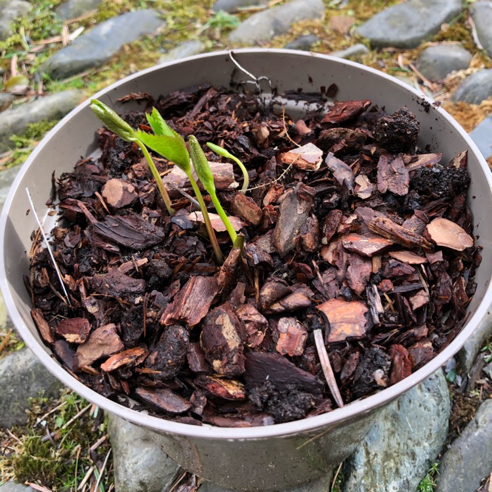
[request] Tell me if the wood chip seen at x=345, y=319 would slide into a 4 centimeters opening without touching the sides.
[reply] yes
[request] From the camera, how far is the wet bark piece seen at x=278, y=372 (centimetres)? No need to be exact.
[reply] The wet bark piece seen at x=278, y=372 is at a depth of 31 centimeters.
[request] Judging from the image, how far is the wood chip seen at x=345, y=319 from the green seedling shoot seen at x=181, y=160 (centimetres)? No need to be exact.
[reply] The actual distance between the wood chip seen at x=345, y=319 and the green seedling shoot seen at x=181, y=160 is close to 10 centimeters.
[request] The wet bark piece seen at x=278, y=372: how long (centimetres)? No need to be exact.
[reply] The estimated length of the wet bark piece seen at x=278, y=372 is 4 centimeters.
